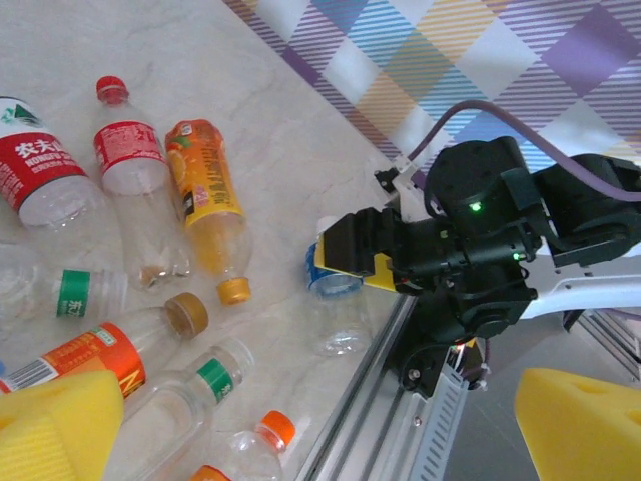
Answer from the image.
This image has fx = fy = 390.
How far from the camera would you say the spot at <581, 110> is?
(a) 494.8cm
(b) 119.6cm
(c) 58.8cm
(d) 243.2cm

(c)

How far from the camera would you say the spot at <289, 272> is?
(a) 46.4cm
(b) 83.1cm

(a)

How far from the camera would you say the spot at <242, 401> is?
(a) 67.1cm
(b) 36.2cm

(b)

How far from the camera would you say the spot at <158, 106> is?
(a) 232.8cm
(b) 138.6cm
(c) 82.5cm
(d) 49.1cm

(d)

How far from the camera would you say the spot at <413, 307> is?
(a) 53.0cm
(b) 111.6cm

(a)

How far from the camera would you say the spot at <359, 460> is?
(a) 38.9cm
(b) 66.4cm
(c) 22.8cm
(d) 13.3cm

(a)

